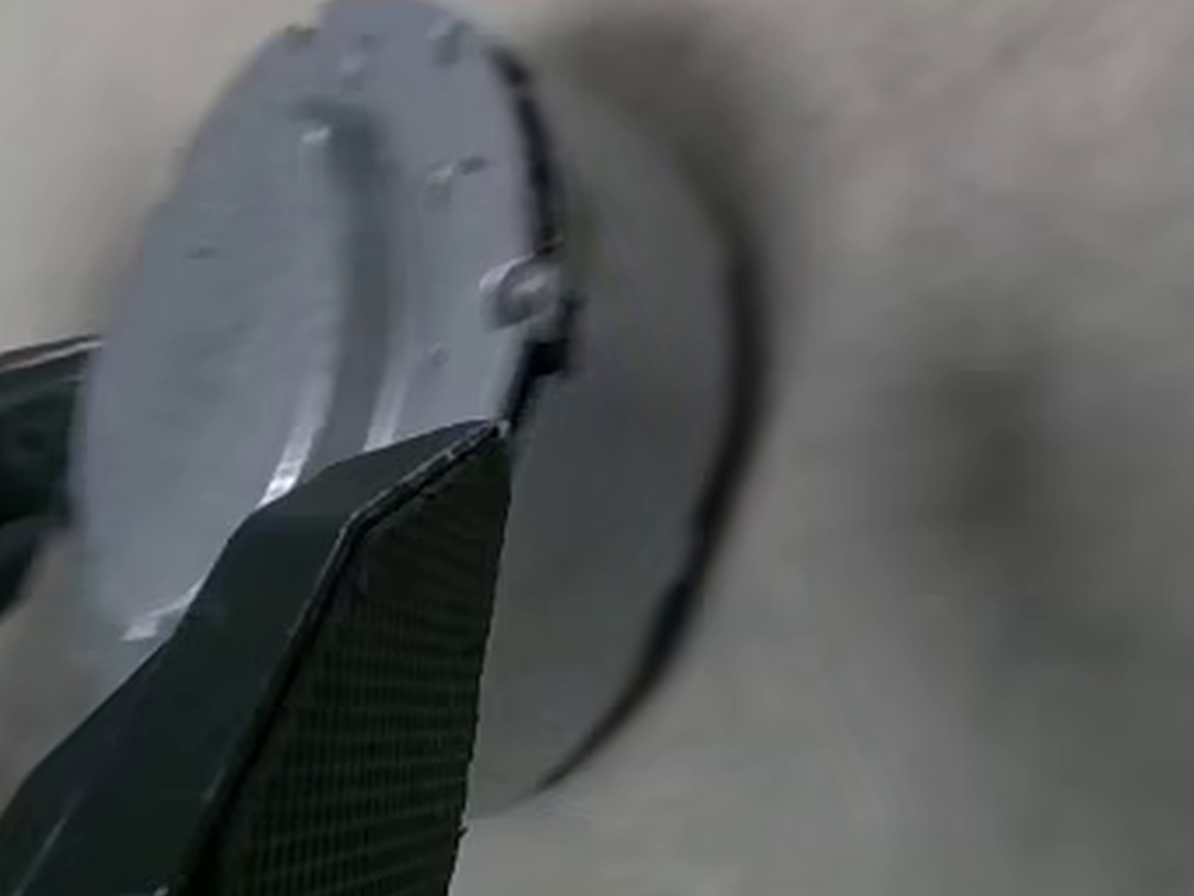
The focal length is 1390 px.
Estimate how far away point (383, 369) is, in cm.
12.7
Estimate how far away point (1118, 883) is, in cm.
11.2
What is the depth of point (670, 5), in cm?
18.1
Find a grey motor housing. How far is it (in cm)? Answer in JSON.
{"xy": [414, 236], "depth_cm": 13.5}
